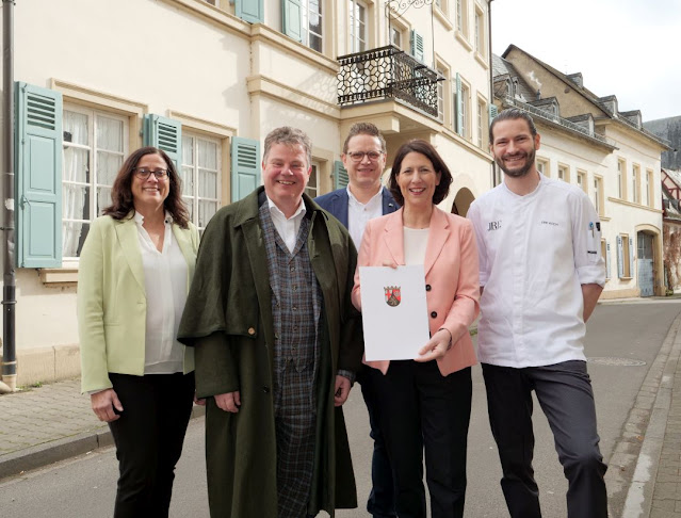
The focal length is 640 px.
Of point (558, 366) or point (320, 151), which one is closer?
point (558, 366)

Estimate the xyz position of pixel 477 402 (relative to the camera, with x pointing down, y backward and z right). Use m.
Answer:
(1.58, -7.09, 1.51)

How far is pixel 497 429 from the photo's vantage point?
9.96 ft

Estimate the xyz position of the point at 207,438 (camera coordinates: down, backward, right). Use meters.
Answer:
(0.77, -2.75, -0.57)

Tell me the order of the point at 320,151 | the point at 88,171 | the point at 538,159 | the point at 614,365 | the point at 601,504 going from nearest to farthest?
the point at 601,504 → the point at 88,171 → the point at 614,365 → the point at 320,151 → the point at 538,159

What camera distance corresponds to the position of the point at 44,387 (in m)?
7.43

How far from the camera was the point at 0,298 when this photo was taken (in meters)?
7.25

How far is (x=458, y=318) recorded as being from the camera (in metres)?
2.74

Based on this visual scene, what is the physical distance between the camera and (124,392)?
8.99ft

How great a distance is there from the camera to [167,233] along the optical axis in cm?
303

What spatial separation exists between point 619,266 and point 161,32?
2819 cm

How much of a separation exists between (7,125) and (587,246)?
669 cm

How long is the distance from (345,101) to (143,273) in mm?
10623

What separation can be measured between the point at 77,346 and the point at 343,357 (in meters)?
6.16

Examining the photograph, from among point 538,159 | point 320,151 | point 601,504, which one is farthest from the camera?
point 538,159

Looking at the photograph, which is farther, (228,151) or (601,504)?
(228,151)

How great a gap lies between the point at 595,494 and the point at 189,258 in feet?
6.56

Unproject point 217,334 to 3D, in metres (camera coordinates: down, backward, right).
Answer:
(0.31, -2.65, -0.50)

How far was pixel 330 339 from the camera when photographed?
280 cm

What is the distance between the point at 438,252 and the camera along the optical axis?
9.43 feet

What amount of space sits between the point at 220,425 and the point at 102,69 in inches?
276

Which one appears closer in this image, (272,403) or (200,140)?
(272,403)

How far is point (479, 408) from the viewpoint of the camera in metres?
6.79
